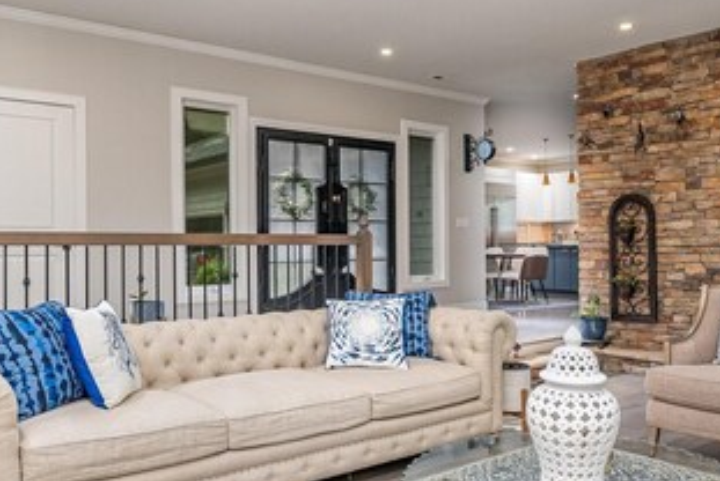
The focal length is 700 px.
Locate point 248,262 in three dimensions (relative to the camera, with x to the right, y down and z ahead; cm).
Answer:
(-102, 21, 650)

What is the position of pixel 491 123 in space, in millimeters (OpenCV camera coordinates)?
(1885, -1653, 9928)

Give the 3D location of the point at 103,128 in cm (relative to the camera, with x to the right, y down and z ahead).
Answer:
(-206, -90, 575)

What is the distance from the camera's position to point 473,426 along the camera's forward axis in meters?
3.70

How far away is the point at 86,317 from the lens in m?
3.00

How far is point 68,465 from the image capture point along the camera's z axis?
2465 mm

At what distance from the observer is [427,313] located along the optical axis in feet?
13.4

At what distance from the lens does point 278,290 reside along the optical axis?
22.6ft

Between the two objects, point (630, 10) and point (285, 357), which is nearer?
point (285, 357)

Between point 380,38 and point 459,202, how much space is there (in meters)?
2.74

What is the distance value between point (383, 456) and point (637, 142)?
4.22 metres

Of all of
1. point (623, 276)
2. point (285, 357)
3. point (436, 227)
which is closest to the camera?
point (285, 357)

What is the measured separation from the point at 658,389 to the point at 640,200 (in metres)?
3.00

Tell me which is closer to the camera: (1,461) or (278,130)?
(1,461)

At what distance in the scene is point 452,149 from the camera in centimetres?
817

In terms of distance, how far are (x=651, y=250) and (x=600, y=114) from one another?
1.39m

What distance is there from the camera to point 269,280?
671 cm

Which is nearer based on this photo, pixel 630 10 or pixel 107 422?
pixel 107 422

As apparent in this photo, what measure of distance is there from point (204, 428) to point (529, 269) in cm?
943

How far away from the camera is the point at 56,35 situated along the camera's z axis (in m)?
5.54

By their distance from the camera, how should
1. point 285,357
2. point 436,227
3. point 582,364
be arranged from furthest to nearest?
point 436,227 > point 285,357 > point 582,364

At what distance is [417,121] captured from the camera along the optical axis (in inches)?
311

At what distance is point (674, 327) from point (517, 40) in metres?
2.84
